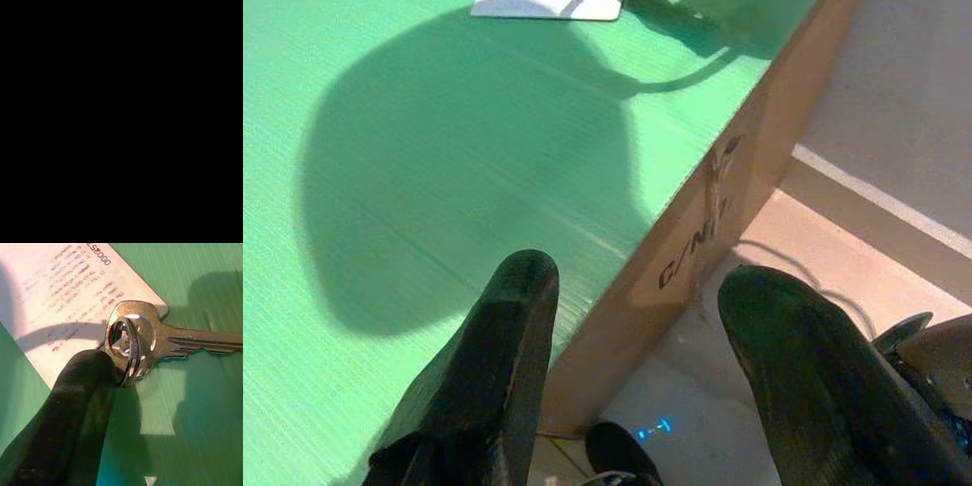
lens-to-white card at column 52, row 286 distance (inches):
4.9
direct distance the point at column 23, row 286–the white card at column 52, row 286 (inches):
0.5
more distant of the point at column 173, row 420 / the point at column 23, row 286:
point at column 23, row 286
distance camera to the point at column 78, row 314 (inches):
4.7
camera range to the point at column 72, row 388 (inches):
3.0
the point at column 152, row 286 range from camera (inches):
4.6
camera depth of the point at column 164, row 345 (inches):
4.2
